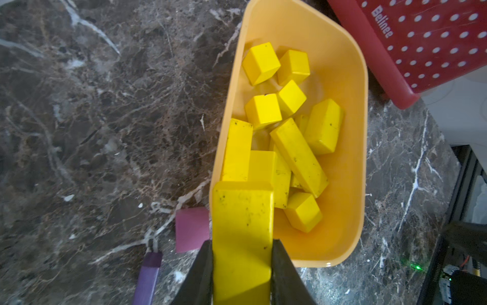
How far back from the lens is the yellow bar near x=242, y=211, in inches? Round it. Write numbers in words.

three inches

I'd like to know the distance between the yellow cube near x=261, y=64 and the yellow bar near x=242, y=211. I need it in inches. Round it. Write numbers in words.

seven inches

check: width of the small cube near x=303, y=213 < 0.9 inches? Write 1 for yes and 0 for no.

0

